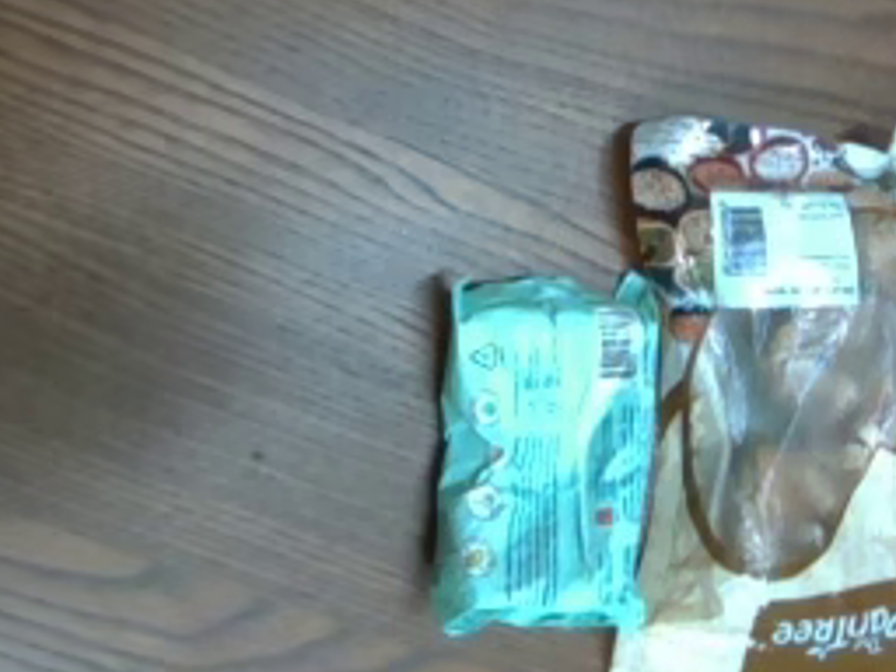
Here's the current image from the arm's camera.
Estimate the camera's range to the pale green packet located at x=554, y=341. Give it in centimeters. 38.1 centimeters.
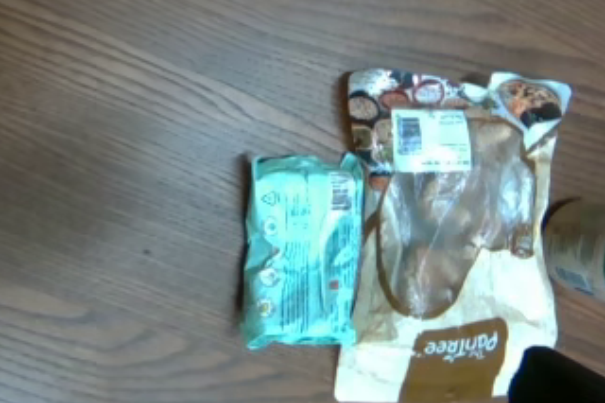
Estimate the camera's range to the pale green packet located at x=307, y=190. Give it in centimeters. 38.1 centimeters.
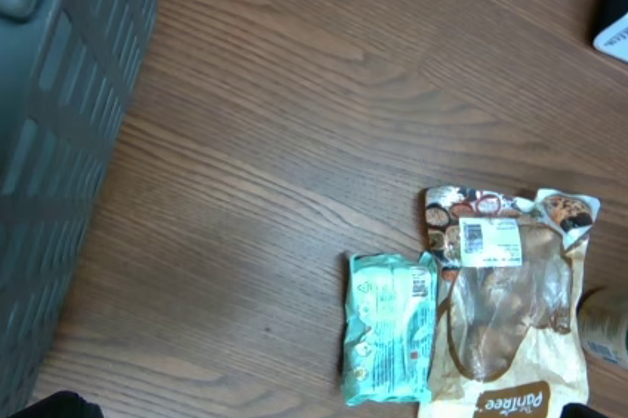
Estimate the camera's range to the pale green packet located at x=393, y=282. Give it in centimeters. 38.2 centimeters.
